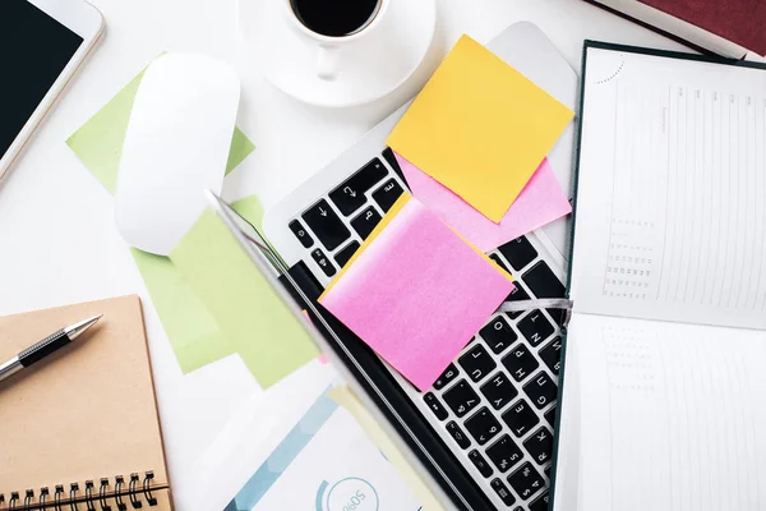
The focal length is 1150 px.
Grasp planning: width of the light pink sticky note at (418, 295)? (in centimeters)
7.6
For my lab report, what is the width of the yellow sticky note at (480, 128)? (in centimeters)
7.4
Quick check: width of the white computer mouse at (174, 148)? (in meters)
0.056
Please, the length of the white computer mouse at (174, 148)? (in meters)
0.108
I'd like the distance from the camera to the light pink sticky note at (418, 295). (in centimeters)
61.4
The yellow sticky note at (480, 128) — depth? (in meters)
0.615
